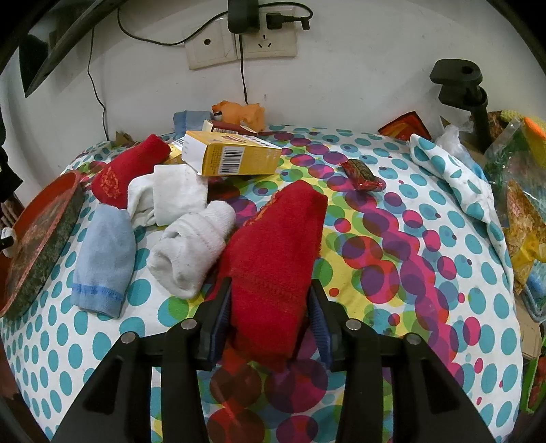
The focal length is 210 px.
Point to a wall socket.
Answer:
(266,43)

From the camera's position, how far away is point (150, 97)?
0.289m

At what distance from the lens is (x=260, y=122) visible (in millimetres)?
279

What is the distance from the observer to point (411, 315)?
11.0cm

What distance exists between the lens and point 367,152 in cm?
24.2

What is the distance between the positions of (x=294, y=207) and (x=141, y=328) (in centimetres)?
13.5

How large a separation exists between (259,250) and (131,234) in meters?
0.127

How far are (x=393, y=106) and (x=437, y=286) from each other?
10.59 inches

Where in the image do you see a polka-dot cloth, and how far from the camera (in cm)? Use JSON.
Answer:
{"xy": [392, 239], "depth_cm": 15.2}

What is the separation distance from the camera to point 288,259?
9.9 centimetres

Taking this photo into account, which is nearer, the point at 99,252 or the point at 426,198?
the point at 99,252

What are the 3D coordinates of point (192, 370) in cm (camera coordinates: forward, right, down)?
(5.4, -2.6, 4.5)

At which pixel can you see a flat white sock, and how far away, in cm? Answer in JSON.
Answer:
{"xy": [171, 194], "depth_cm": 16.0}

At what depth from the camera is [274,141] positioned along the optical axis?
271mm

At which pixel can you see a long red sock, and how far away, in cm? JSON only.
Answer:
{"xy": [276, 255], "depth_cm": 9.9}

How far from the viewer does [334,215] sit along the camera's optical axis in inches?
6.81

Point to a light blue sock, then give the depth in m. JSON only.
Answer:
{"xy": [102, 262], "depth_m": 0.125}

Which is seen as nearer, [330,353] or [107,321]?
[330,353]

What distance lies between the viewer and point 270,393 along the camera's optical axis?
0.091 meters

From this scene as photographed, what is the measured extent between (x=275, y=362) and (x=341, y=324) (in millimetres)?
45

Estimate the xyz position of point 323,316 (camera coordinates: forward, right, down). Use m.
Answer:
(0.081, 0.021, 0.036)

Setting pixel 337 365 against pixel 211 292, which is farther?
pixel 211 292
